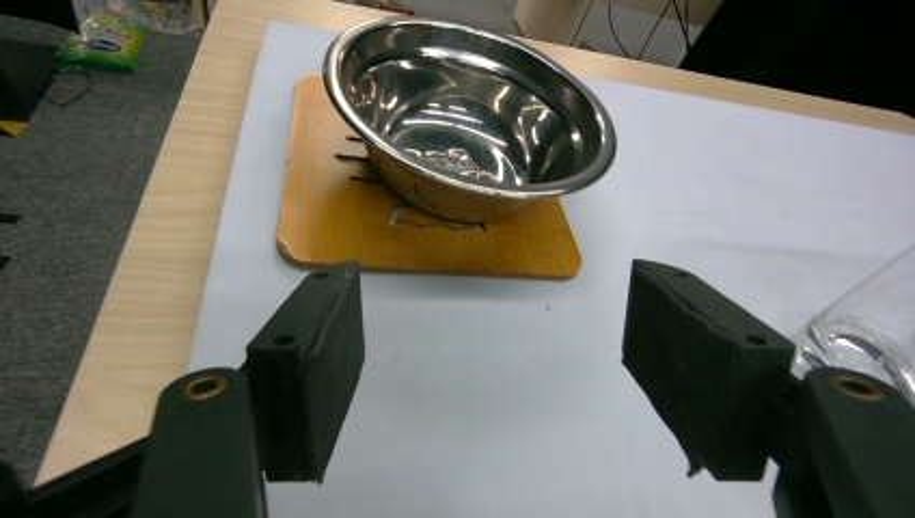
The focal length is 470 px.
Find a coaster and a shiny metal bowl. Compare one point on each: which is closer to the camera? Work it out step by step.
Coaster: at (348, 221), depth ≈ 20.6 cm
Shiny metal bowl: at (484, 128), depth ≈ 26.0 cm
Compare the depths: 20.6 < 26.0
Closer to the camera: coaster
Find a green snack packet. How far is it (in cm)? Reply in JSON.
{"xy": [106, 46], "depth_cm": 122.0}
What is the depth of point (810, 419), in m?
0.061
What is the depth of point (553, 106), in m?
0.249
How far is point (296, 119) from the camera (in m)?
0.241
